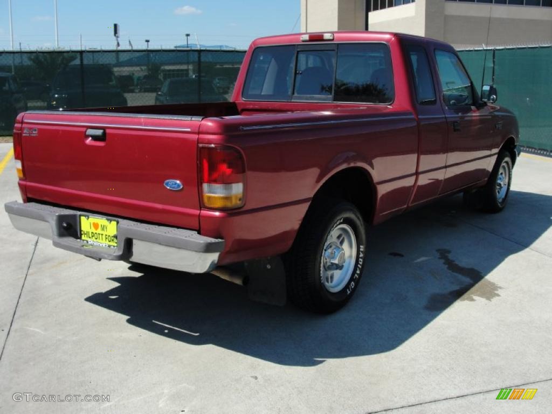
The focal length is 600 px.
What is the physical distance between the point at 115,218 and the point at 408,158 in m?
2.42

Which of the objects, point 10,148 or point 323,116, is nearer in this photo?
point 323,116

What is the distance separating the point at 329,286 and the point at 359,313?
0.98 ft

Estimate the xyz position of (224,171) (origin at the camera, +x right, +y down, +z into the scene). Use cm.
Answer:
(-28, -19, 328)

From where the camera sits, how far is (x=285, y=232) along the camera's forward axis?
3.77 meters

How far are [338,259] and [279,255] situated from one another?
0.60 meters

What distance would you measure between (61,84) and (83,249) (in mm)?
12843

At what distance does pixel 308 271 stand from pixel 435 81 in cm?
249

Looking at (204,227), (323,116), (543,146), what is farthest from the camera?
(543,146)

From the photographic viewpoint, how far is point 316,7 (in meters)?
41.3

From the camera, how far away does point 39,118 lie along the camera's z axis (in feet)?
13.5

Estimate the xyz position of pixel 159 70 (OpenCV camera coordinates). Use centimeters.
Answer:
(-307, -360, 1584)

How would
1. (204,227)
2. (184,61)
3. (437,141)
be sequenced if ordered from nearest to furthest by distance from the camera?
(204,227) → (437,141) → (184,61)

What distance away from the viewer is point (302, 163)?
375cm

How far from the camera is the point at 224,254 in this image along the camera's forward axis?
11.2ft

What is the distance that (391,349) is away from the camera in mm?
3795

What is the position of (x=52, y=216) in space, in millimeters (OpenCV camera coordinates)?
(-1453, 61, 3898)

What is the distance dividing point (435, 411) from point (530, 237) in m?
3.68

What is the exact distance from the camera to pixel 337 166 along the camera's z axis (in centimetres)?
404

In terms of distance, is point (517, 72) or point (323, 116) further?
point (517, 72)

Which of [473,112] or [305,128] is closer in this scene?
[305,128]

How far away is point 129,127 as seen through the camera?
357 cm

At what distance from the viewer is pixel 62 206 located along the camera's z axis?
13.5 ft
